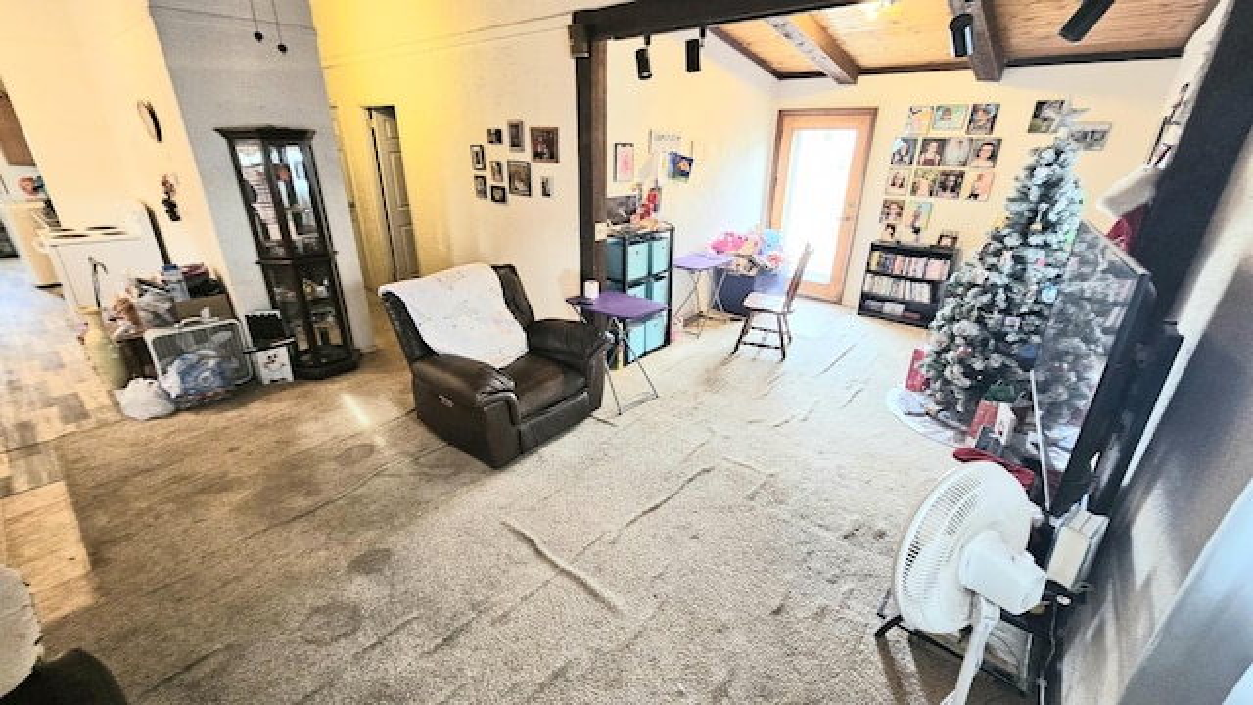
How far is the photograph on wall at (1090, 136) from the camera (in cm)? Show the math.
Opposite edges: (1073, 136), (1109, 136)
Physical span ≈ 28.6 cm
Span in the image = 1109 - 1073 = 36 px
Focal length ≈ 500 px
Distance = focal length · physical span / span in the image = 500 · 28.6 / 36 = 397.2 cm
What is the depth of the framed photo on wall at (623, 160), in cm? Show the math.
Opposite edges: (624, 142), (623, 182)
Physical span ≈ 31.9 cm
Span in the image = √((624 - 623)² + (182 - 142)²) = 40 px
Distance = focal length · physical span / span in the image = 500 · 31.9 / 40 = 398.8 cm
